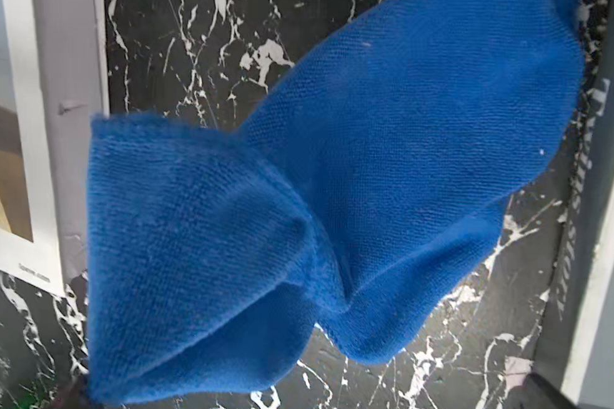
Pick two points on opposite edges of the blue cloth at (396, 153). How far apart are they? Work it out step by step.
Physical size ≈ 15.2 cm
Endpoints: (88, 324), (581, 51)
Size in pixels = sqrt((581 - 88)^2 + (324 - 51)^2) = 564 px
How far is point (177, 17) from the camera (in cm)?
22.0
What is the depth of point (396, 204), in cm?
12.3
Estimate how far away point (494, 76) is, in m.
0.129
